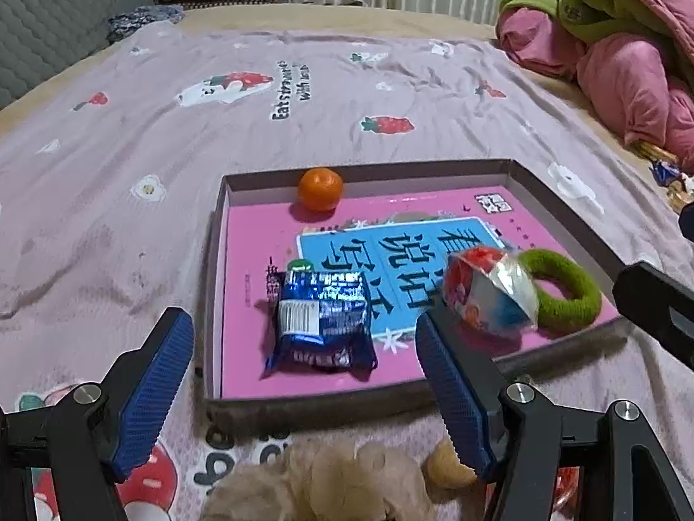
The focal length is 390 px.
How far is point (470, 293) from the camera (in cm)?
21.2
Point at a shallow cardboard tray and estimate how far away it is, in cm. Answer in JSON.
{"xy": [213, 284], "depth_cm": 24.6}
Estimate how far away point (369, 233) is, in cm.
32.1
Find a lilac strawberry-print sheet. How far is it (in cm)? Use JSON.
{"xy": [125, 170], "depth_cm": 38.3}
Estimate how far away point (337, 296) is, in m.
0.22
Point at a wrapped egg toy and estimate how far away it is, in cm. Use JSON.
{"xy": [489, 297], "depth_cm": 20.3}
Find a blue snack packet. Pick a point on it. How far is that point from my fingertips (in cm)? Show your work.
Where the fingertips would meet: pixel (307, 313), depth ≈ 13.1 cm
Blue snack packet: pixel (321, 329), depth ≈ 20.9 cm
Ahead = object depth - fingertip depth = 20.9 - 13.1 = 7.8 cm
Right of the fingertips ≈ 0.7 cm
Down from the fingertips ≈ 3.0 cm
Total distance = √(ahead² + right² + down²) = √(7.8² + 0.7² + 3.0²) = 8.4 cm
